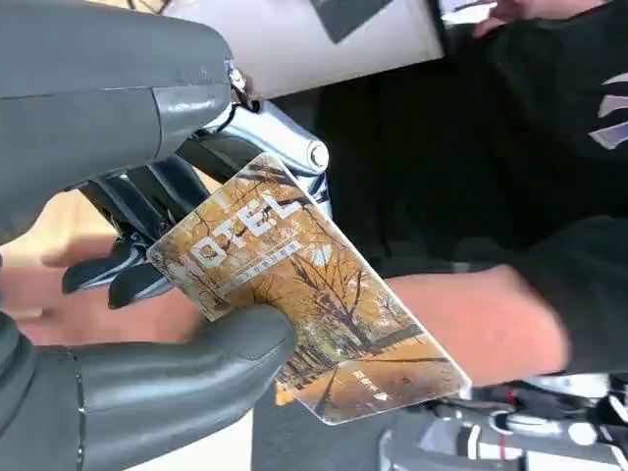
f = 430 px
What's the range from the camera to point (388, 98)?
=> Looks like 57.6 centimetres.
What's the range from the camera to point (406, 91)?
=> Looks like 56.1 centimetres.
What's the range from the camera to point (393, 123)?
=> Looks like 56.4 centimetres.
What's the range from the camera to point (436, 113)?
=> Looks like 53.1 centimetres.
